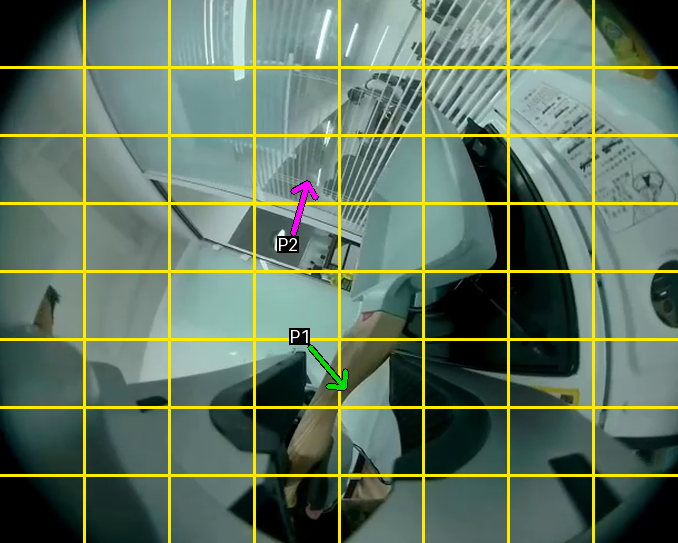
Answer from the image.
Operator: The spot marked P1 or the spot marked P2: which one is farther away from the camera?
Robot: Looks like the spot marked P2.
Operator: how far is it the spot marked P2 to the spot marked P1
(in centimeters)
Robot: Estimated: 69 cm.
